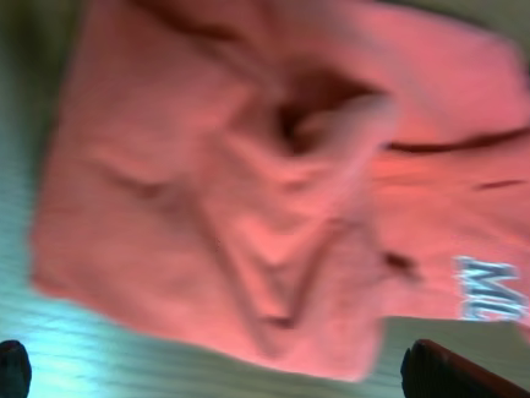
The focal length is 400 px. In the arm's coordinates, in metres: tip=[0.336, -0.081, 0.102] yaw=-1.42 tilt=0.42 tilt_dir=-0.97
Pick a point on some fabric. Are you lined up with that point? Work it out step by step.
Fabric: at (249, 130)
Going straight down, the gripper lands at: (141, 247)
Error right in the image ≈ 0.051 m
Error up in the image ≈ 0.049 m
Image right, in the arm's axes = (cos(yaw), sin(yaw)) = (cos(-1.42), sin(-1.42)) = (0.150, -0.989)
Image up, in the arm's axes = (-sin(yaw), cos(yaw)) = (0.989, 0.150)
Move = error right * image right + error up * image up = 0.051 * (0.150, -0.989) + 0.049 * (0.989, 0.150) = (0.056, -0.043) m
New position = tip + move = (0.336, -0.081) + (0.056, -0.043) = (0.392, -0.124) m
Length of the move = sqrt(0.056^2 + (-0.043)^2) = 0.071 m
Lined up (within 0.02 m)? 0.071 >= 0.02, so no
